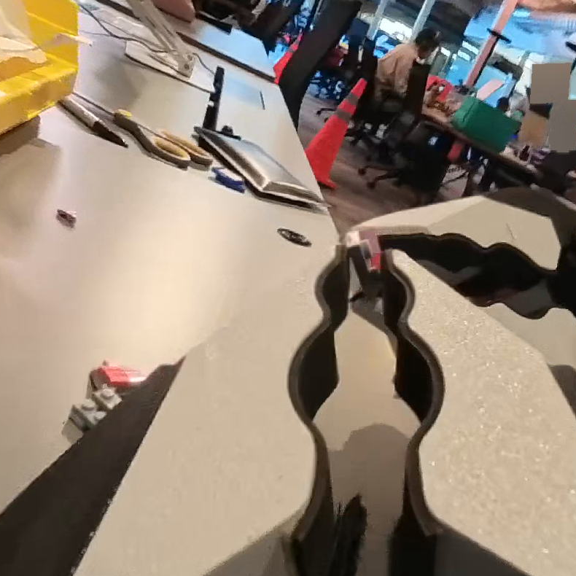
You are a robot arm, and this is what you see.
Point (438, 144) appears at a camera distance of 471.7 centimetres.
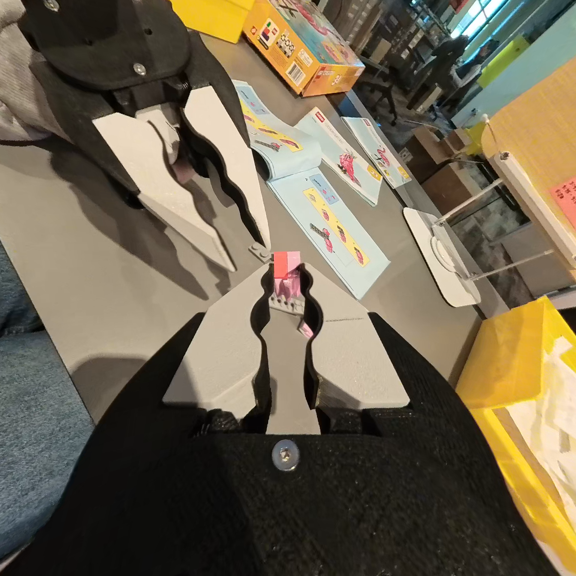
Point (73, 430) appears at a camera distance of 23.7 centimetres.
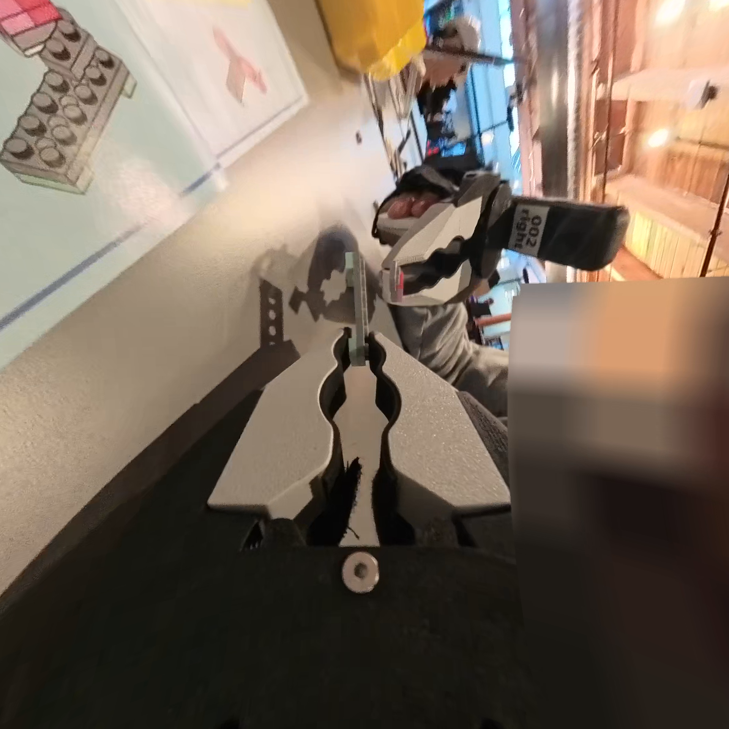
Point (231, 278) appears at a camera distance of 12.4 centimetres.
